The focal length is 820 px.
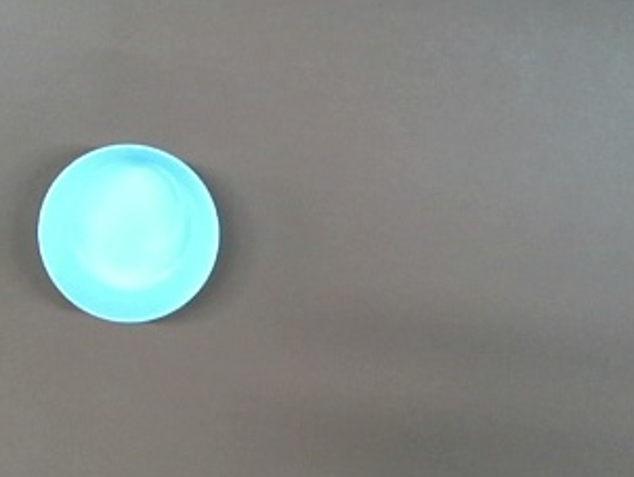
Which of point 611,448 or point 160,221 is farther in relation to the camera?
point 611,448

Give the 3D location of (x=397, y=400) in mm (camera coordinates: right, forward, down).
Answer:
(59, 623, 122)

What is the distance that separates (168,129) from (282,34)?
0.102 meters

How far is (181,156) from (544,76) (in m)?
0.264

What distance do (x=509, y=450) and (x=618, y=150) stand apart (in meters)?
0.240

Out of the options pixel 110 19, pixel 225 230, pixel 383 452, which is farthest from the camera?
pixel 383 452

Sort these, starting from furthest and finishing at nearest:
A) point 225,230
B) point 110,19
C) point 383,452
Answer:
point 383,452, point 225,230, point 110,19

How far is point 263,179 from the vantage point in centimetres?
57.8

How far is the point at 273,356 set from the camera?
0.601 m

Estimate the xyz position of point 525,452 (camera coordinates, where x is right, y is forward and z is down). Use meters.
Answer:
(0.160, 0.647, 0.166)

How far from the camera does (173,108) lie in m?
0.560

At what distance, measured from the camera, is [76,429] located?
58.5cm

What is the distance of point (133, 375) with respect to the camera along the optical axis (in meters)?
0.586

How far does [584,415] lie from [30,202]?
0.447 m

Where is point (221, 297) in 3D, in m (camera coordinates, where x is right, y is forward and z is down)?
(-0.070, 0.587, 0.043)

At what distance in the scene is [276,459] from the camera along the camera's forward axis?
2.016 feet

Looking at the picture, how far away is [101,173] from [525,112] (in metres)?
0.304

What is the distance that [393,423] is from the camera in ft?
2.050

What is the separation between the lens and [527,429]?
644mm

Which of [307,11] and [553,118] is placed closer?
[307,11]

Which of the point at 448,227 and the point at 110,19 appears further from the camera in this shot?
the point at 448,227

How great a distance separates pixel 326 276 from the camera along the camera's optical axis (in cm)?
59.8

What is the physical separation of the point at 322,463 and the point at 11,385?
0.240 meters
